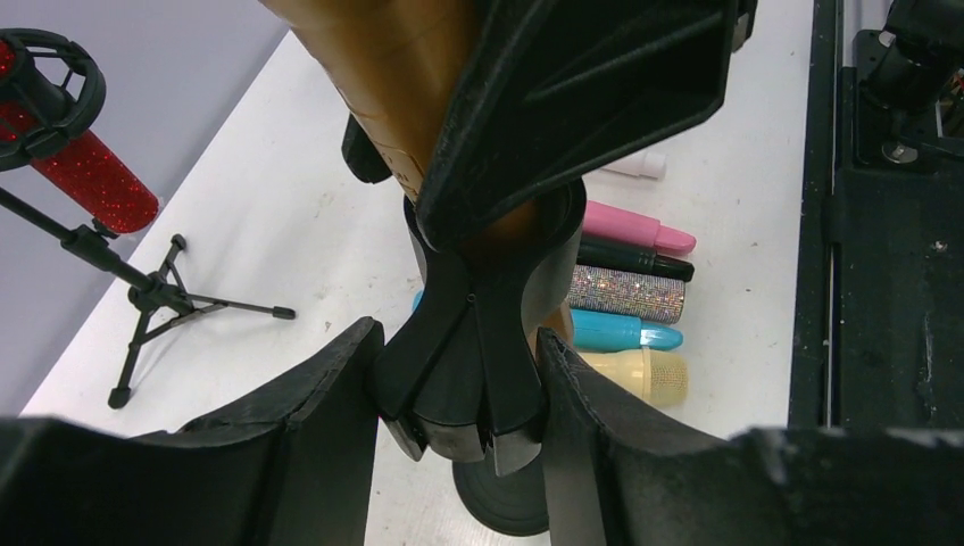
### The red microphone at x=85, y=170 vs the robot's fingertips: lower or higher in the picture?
The red microphone at x=85, y=170 is higher in the picture.

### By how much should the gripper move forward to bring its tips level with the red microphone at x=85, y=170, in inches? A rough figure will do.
6 inches ahead.

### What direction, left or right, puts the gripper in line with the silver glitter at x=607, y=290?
Right!

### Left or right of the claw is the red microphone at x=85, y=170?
My answer: left.

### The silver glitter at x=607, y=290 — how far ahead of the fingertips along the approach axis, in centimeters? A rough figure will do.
19 centimeters ahead.

